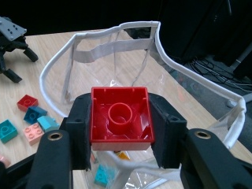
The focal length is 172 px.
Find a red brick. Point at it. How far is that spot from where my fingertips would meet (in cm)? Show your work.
Where the fingertips would meet: at (118, 104), depth ≈ 11.2 cm
Red brick: at (120, 118), depth ≈ 10.5 cm
Forward = object depth − fingertip depth = 10.5 − 11.2 = -0.7 cm
Right of the fingertips ≈ 0.1 cm
Down from the fingertips ≈ 0.8 cm
Total distance = √(forward² + right² + down²) = √((-0.7)² + 0.1² + 0.8²) = 1.1 cm
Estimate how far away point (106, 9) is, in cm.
141.2
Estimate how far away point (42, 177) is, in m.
0.049
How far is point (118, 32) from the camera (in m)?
0.297
